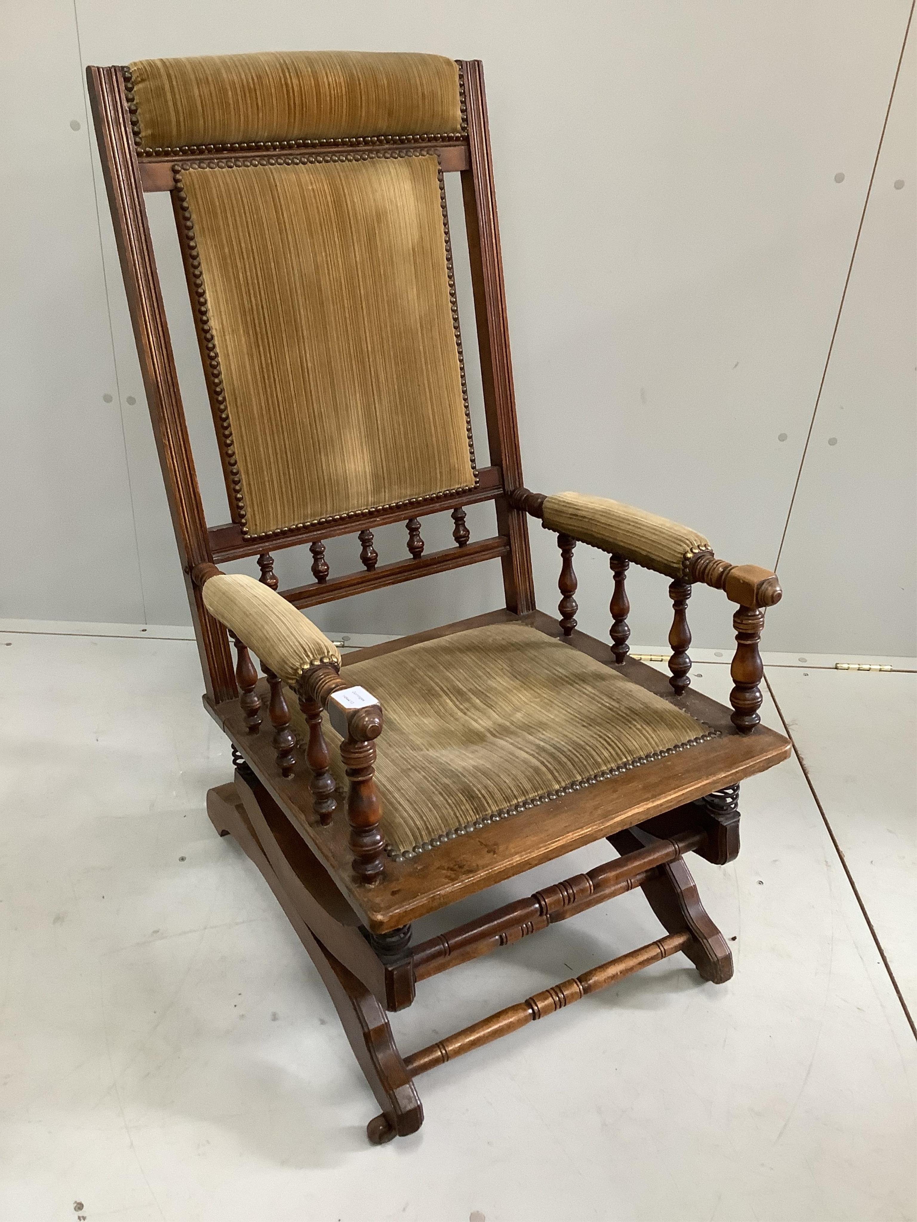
How long is the upholstered seat cushion physically? In centimeters, please. -> Around 47 cm.
Tell me how long the wooden chair frame is, end to end. In centimeters, please. -> Around 123 cm.
What's your best estimate of how long the chair base platform at (517,830) is? In centimeters, please. -> Around 53 cm.
